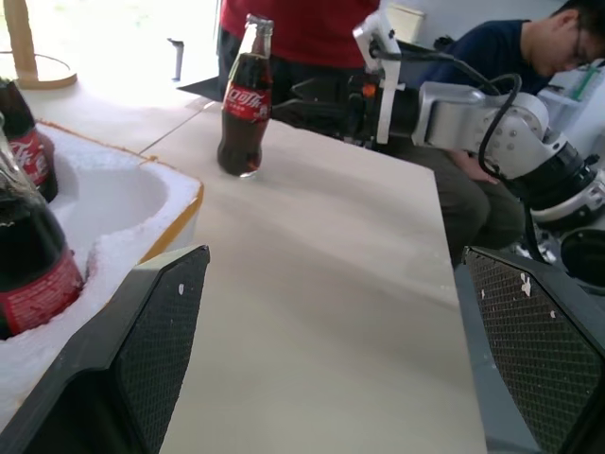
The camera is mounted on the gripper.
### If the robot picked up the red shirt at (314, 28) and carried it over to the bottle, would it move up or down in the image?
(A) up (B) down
(B)

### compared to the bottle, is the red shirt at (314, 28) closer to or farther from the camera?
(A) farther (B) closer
(A)

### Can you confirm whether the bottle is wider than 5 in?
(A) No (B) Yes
(A)

